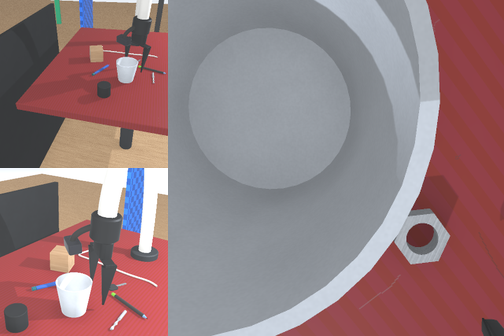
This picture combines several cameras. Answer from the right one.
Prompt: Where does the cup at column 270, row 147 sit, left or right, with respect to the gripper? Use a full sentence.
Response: Relative to the gripper, the cup at column 270, row 147 is on the left.

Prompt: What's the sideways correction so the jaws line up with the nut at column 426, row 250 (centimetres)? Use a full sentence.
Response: Relative to the jaws, the side-to-side position of the nut at column 426, row 250 is 2.6 centimetres to the right.

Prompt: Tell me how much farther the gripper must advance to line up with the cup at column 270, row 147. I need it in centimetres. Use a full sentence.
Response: Projected onto the approach axis, the distance from the fingertips to the cup at column 270, row 147 comes to 1.5 centimetres.

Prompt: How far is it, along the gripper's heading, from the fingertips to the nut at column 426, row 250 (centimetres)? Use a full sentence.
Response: Measured along the approach axis, the fingertips are short of the nut at column 426, row 250 by 1.6 centimetres.

